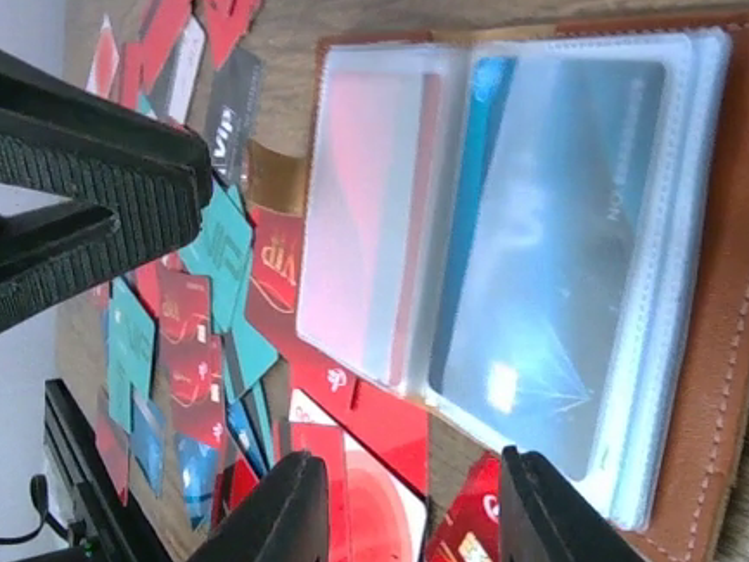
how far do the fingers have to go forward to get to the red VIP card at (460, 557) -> 2.3in.
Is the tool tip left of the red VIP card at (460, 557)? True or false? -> True.
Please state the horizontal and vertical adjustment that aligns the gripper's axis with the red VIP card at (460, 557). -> Right 0.5in; down 3.2in.
